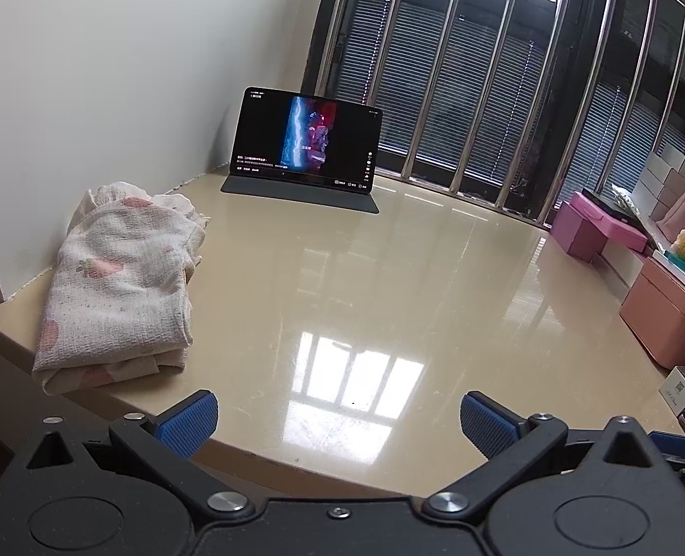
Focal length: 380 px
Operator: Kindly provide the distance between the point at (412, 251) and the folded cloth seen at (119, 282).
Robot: About 0.407 m.
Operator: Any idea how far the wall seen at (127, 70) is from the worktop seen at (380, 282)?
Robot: About 0.426 m.
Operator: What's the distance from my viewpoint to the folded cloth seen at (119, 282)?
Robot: About 0.293 m.
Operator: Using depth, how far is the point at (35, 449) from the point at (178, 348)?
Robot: About 0.211 m.
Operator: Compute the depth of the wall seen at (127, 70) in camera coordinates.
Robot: About 0.364 m.
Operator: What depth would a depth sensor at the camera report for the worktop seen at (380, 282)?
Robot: About 0.466 m.
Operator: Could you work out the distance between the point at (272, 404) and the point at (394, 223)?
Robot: About 0.444 m.
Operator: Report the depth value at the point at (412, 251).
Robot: About 0.563 m.
